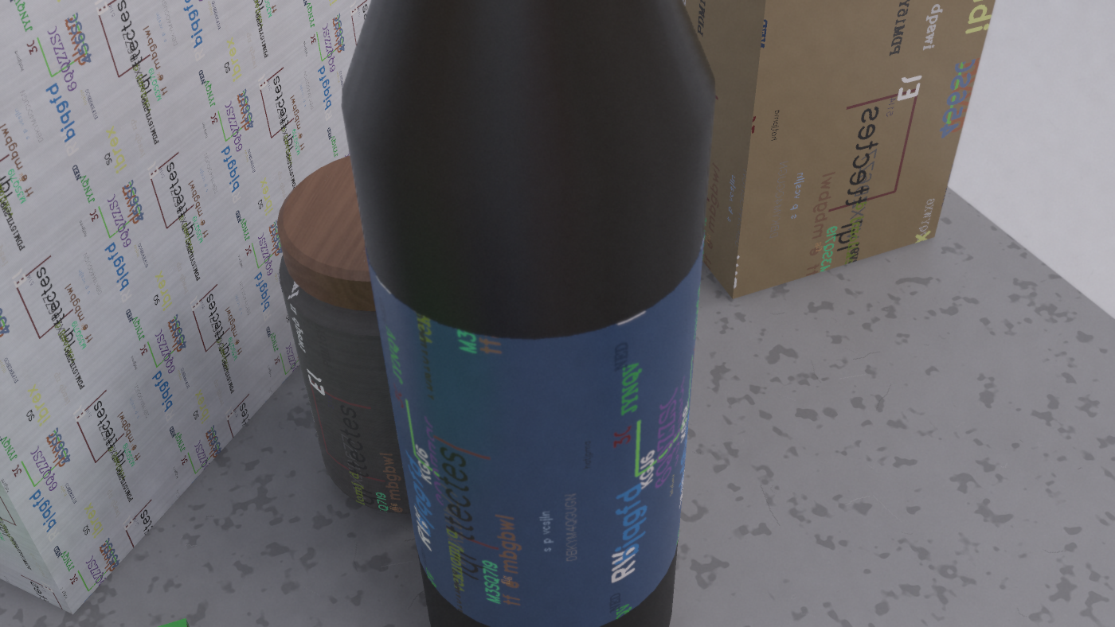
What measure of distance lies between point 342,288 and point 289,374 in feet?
0.42

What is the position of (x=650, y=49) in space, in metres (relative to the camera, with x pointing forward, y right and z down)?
(0.211, 0.017, -0.048)

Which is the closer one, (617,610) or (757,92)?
(617,610)

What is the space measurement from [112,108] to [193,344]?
0.09 meters

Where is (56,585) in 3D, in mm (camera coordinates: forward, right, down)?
(353, -151, 82)

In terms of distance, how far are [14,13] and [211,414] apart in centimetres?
16.1

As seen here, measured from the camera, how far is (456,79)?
0.674 feet

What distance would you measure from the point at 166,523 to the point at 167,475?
17 millimetres

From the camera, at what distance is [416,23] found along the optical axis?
0.21 m

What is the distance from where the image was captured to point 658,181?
219mm

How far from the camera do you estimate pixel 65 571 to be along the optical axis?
1.161ft

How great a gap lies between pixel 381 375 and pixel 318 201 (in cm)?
5.4

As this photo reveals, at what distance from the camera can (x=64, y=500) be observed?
34.4cm

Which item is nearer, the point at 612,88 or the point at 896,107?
the point at 612,88

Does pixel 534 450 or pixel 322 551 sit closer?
pixel 534 450

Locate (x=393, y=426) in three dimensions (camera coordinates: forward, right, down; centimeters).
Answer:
(35.3, -5.0, 3.4)

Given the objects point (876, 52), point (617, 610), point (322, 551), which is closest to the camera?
point (617, 610)

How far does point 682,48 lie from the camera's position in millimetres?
220

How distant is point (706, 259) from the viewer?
47.6cm

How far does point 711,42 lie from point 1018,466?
0.598 ft

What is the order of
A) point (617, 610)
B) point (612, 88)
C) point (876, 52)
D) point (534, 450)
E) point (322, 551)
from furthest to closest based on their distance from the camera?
point (876, 52)
point (322, 551)
point (617, 610)
point (534, 450)
point (612, 88)

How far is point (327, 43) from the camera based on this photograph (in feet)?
1.30

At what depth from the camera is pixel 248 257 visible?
1.285 ft
